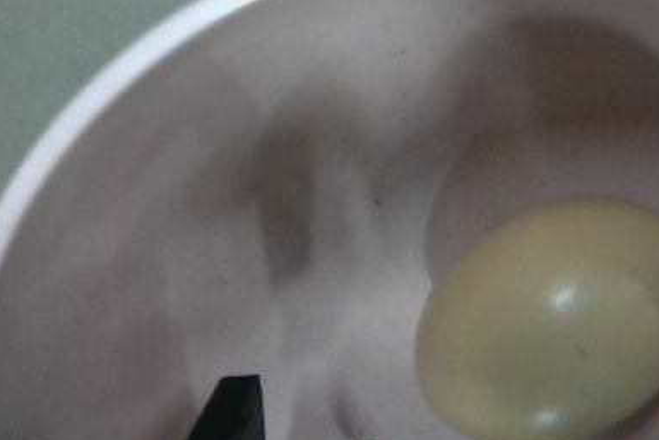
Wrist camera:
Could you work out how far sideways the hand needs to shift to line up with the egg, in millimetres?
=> 10 to the right
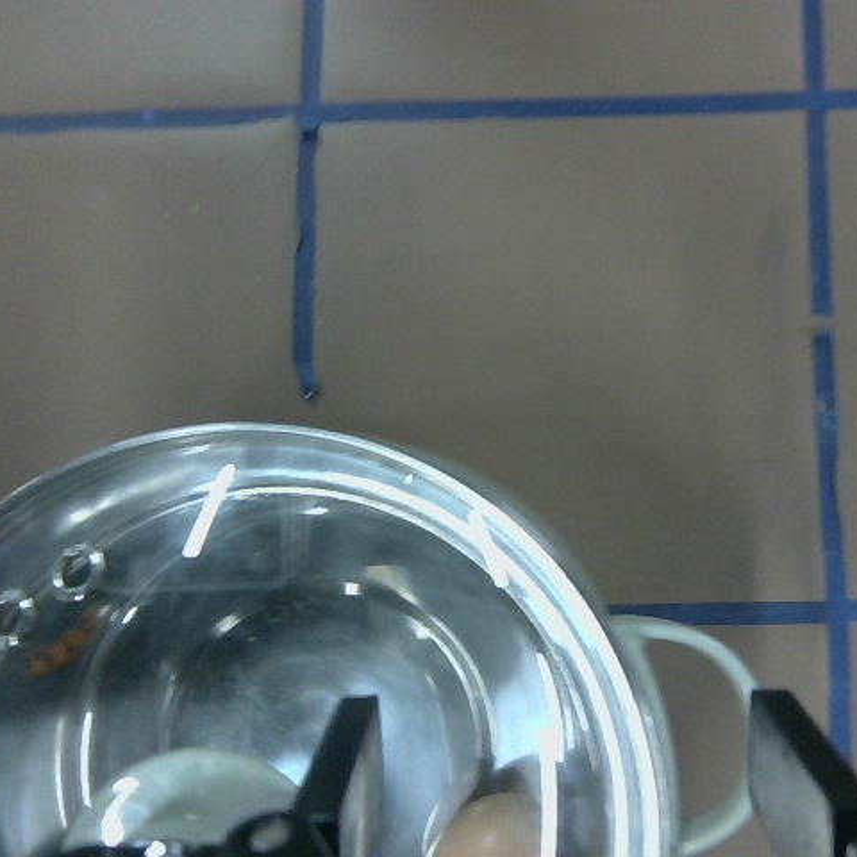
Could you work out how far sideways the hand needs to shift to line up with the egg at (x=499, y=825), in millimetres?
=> 13 to the left
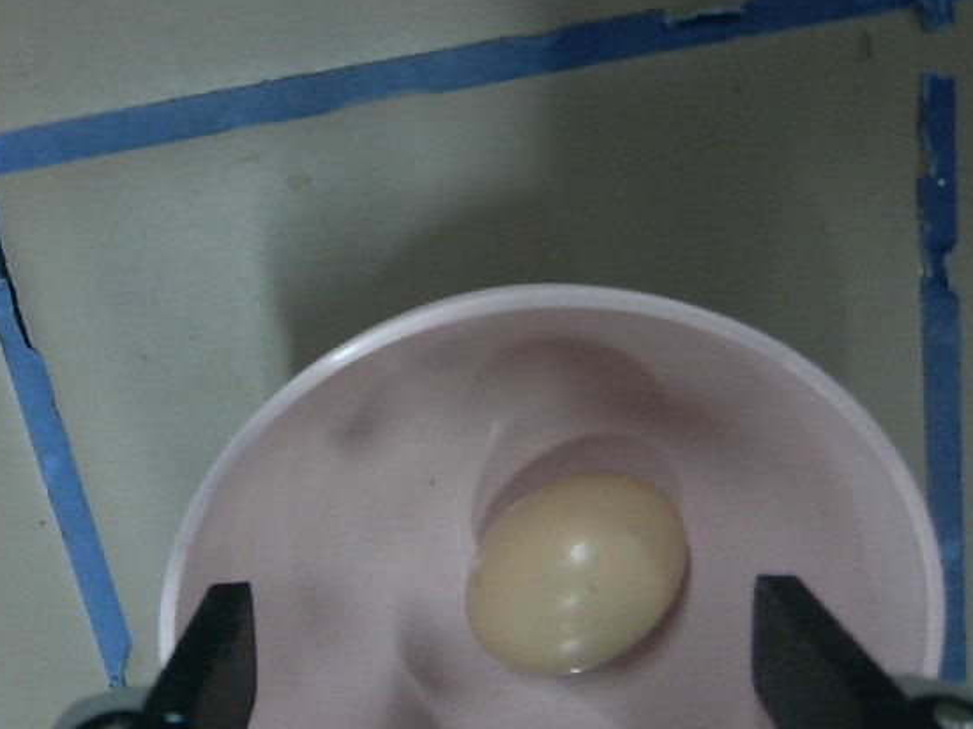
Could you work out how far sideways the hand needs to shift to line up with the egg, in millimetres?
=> 21 to the right
